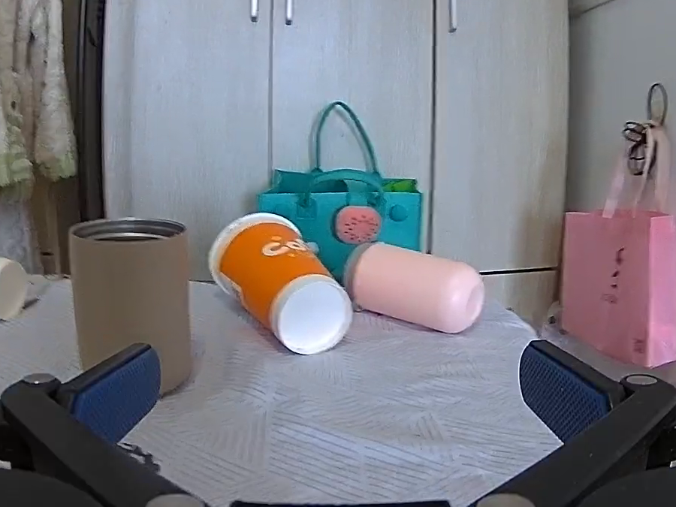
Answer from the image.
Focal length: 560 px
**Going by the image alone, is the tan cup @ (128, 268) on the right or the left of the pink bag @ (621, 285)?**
left

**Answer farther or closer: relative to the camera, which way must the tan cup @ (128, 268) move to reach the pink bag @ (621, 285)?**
farther

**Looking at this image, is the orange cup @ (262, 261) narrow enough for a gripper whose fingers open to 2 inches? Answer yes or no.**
No.

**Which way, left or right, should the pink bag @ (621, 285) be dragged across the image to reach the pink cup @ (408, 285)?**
left

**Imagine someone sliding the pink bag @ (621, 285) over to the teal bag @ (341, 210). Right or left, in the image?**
left

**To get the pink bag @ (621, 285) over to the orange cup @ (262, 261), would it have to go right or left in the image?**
left

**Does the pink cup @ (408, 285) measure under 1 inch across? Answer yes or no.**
No.

